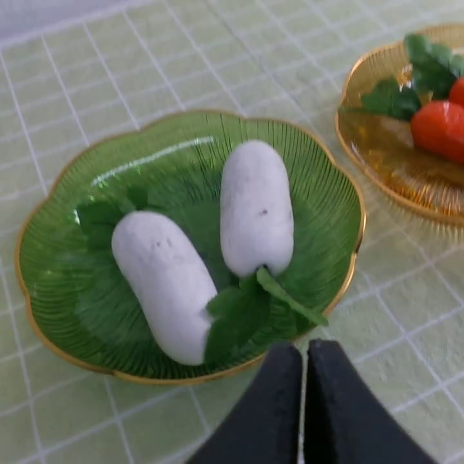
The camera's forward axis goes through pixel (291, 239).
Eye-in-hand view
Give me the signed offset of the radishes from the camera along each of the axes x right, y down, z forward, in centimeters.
-7.8, 2.8, 36.8
